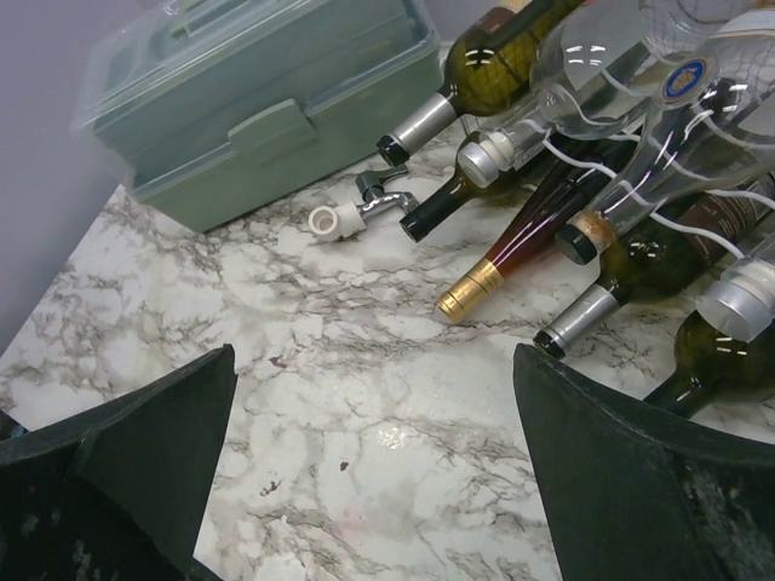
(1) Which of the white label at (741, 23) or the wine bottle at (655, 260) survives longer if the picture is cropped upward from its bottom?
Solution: The white label
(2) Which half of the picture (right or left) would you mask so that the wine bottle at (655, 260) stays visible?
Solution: Left
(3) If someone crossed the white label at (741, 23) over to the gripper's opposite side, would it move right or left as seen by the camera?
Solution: Left
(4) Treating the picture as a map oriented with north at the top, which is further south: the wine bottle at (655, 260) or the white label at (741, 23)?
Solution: The wine bottle
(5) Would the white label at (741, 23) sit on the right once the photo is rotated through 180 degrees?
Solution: No
